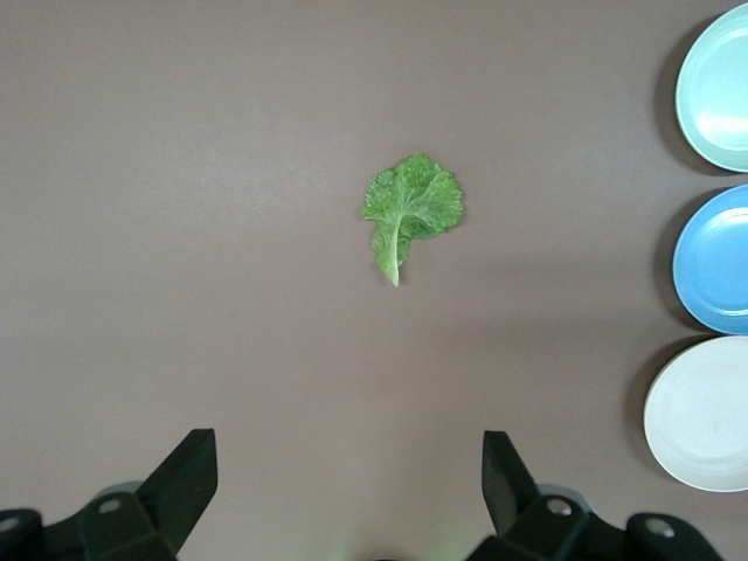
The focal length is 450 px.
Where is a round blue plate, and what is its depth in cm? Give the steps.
Location: (710, 262)
Edge pixels: (710, 199), (710, 327)
Apparent size = 327 - 199 = 128 px
Actual size ≈ 17.1 cm
Distance = focal length × actual size / apparent size = 450 × 17.1 / 128 = 60.1 cm
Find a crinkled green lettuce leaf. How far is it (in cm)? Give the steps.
Location: (414, 199)
Edge pixels: (372, 245), (445, 169)
Apparent size = √((445 - 372)² + (245 - 169)²) = 105 px
Actual size ≈ 13.9 cm
Distance = focal length × actual size / apparent size = 450 × 13.9 / 105 = 59.6 cm
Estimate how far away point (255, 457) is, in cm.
68.3
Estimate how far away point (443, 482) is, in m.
0.67
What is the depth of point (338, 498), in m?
0.69
